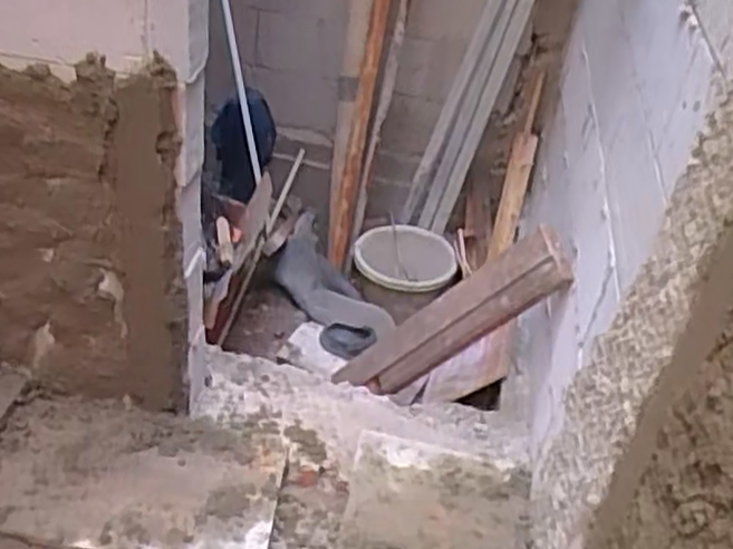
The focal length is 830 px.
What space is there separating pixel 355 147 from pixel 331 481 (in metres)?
0.932

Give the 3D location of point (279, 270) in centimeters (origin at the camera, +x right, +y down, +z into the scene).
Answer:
(-25.6, -1.2, 243.2)

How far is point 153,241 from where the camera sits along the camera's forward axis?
1456 mm

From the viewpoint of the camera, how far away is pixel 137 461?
166.2 centimetres

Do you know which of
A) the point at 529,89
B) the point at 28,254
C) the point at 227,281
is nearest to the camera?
the point at 28,254

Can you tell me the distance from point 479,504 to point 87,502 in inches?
29.62

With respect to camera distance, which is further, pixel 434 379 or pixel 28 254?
pixel 434 379

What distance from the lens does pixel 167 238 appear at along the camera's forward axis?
1.454 metres

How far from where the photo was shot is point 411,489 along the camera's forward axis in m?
1.648

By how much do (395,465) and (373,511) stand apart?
0.365 ft

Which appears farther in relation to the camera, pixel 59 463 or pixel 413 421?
pixel 413 421

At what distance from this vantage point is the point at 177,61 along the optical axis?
1.268 m

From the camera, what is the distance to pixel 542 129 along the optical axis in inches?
88.69

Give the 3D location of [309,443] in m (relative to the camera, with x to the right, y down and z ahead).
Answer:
(-0.119, 0.345, 1.731)

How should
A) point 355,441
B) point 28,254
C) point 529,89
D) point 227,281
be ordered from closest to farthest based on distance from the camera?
point 28,254 < point 355,441 < point 227,281 < point 529,89

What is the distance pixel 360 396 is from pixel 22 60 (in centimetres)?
102.3

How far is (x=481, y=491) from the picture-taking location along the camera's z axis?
1.659 metres

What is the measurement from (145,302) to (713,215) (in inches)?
39.46

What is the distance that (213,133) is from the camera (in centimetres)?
254.3

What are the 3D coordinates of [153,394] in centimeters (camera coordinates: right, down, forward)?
(-44.1, 24.7, 170.8)

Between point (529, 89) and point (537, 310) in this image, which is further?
point (529, 89)

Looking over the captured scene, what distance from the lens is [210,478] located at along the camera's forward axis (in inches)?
65.03

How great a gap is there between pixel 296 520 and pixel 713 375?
106.7 centimetres
